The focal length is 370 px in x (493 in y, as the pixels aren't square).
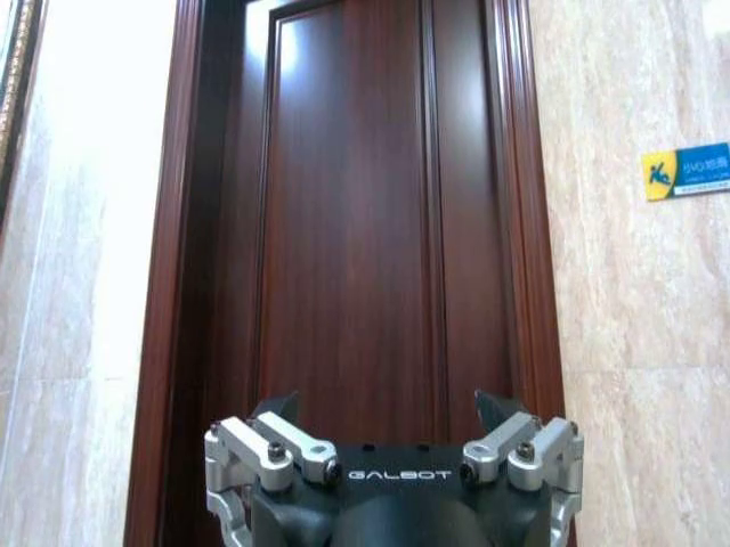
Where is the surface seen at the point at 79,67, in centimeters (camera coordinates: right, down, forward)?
(-79.3, -43.0, 100.7)

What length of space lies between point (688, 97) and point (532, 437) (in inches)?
27.86

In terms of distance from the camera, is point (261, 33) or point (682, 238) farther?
point (261, 33)

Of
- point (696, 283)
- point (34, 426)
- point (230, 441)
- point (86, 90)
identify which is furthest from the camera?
point (86, 90)

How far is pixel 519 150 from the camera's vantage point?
2.124 feet

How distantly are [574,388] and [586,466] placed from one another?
87mm

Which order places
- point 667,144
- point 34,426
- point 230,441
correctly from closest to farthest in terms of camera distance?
point 230,441 → point 667,144 → point 34,426

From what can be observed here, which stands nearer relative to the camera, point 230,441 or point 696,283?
point 230,441

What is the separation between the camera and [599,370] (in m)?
0.57

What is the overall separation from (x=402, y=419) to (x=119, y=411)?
60.2 cm

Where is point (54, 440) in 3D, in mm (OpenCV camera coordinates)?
(-696, 270, 811)

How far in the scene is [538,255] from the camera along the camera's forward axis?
1.982ft

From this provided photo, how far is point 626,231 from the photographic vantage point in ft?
1.96

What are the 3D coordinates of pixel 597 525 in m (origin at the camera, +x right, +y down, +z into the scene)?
(0.332, 0.272, 0.535)

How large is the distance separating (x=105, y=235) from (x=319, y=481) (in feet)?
3.26

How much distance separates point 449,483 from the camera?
4.77 inches

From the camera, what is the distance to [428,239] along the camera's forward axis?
77.8 centimetres

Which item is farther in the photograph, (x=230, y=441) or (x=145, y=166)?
(x=145, y=166)

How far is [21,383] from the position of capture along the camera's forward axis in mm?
863

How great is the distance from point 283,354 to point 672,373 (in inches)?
27.42

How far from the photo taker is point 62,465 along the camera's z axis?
79.3cm

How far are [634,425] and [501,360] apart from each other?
214mm

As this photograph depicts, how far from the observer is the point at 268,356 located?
82.8 cm
